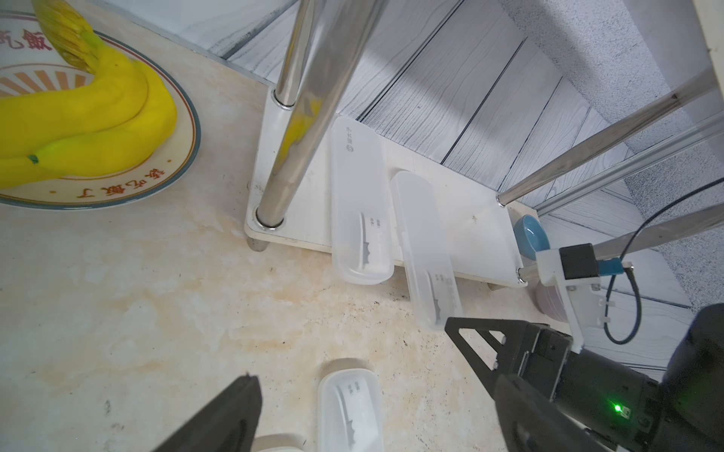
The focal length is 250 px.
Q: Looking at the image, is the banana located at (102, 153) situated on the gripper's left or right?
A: left
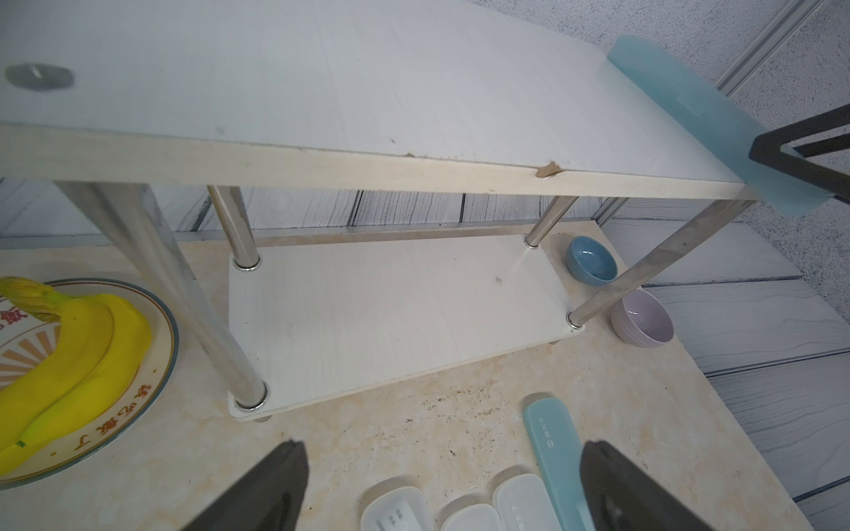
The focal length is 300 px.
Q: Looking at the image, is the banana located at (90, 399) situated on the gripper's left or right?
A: left
